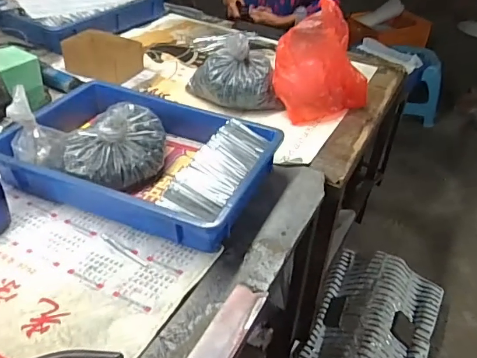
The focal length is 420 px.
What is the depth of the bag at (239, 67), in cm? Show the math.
Edge pixels: (187, 87), (273, 87)
Physical size ≈ 19.5 cm
Size in the image = 273 - 187 = 86 px
Distance from the camera = focal length × physical size / size in the image = 420 × 19.5 / 86 = 95.2 cm
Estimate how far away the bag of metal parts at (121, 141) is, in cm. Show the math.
Edge pixels: (65, 146), (166, 146)
Physical size ≈ 17.7 cm
Size in the image = 166 - 65 = 101 px
Distance from the camera = focal length × physical size / size in the image = 420 × 17.7 / 101 = 73.6 cm
